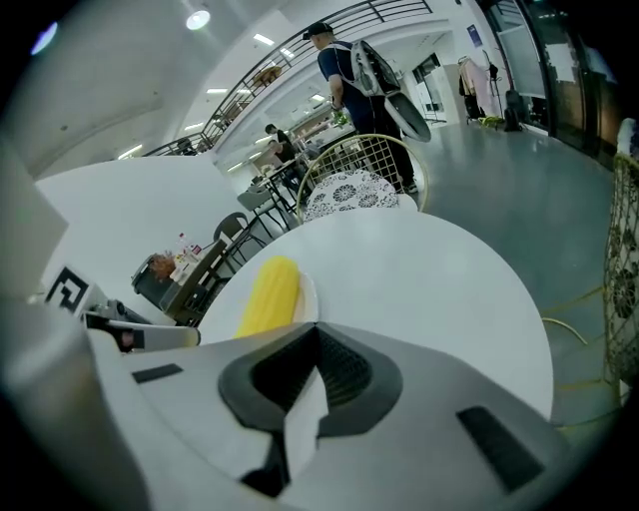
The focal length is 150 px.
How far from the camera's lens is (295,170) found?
261.8cm

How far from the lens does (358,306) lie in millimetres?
149

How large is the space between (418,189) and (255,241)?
2.273 m

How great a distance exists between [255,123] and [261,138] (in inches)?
19.85

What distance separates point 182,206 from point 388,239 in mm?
3306

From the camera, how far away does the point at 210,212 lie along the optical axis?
2.572 meters

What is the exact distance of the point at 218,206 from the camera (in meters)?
2.754

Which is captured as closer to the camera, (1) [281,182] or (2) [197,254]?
(2) [197,254]

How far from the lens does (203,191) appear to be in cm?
253.6

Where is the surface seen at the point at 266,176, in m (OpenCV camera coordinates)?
(-0.886, -1.277, 2.294)

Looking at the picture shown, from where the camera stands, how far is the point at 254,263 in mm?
337

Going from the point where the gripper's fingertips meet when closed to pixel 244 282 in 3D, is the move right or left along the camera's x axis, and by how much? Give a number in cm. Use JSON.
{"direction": "left", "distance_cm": 15.5}

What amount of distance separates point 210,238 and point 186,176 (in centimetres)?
143.4

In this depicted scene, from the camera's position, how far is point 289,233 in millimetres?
345

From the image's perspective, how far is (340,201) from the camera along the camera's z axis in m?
0.655

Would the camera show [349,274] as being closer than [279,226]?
Yes

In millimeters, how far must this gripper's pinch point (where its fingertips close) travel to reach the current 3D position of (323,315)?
61

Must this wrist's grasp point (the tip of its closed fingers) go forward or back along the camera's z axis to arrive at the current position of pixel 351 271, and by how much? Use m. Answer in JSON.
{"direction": "forward", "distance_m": 0.079}

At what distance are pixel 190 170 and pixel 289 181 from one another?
2172 mm

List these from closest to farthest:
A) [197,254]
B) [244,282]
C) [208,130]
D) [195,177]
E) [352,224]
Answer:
[352,224], [244,282], [197,254], [195,177], [208,130]

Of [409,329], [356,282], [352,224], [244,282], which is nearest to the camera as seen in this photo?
[409,329]

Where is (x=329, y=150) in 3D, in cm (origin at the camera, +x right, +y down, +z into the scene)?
(5.0, -47.9, 62.8)

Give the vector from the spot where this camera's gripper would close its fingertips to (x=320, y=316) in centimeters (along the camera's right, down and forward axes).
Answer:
(0.9, 2.1, 5.9)

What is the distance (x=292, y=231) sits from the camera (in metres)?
0.344

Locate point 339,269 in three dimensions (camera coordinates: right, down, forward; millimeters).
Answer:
(27, 23, 198)

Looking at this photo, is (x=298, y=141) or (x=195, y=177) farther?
(x=298, y=141)

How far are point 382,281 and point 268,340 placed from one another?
4.95 inches
